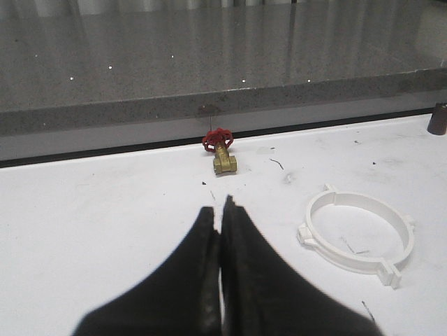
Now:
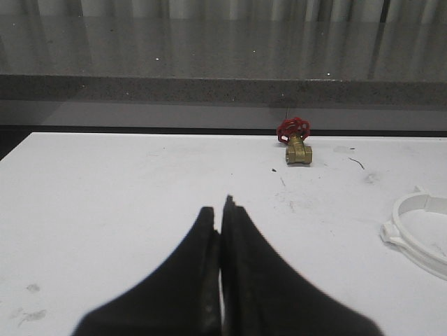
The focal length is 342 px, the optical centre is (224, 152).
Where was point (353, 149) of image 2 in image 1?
[273, 149]
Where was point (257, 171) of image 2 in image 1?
[188, 188]
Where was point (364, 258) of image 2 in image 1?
hidden
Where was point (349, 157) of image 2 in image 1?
[270, 158]
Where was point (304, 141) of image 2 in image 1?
[229, 148]
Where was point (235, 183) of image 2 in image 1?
[168, 204]
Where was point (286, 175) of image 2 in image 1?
[214, 187]
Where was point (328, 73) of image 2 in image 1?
[244, 80]
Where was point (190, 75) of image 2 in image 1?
[108, 97]
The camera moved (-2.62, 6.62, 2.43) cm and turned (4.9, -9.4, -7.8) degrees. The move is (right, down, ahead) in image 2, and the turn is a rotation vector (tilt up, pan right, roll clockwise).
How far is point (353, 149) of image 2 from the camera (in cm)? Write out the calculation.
In image 1: (273, 149)
Lens distortion: small
Without the rotation = (273, 149) rotated by (-4.9, 9.4, 7.8) degrees = (330, 190)
Parallax in y = 190 - 149 = 41 px
Pixels from centre = 190 - 152 = 38 px
Depth = (focal length · move down - pixels from centre · move ahead) / parallax = (342 · 6.62 - 38 · 2.43) / 41 = (2264.04 - 92.34) / 41 = 2171.7 / 41 = 53.0 cm
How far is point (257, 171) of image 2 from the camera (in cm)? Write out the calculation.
In image 1: (188, 188)
Lens distortion: small
Without the rotation = (188, 188) rotated by (-4.9, 9.4, 7.8) degrees = (237, 216)
Parallax in y = 216 - 171 = 45 px
Pixels from centre = 216 - 152 = 64 px
Depth = (focal length · move down - pixels from centre · move ahead) / parallax = (342 · 6.62 - 64 · 2.43) / 45 = (2264.04 - 155.52) / 45 = 2108.52 / 45 = 46.9 cm
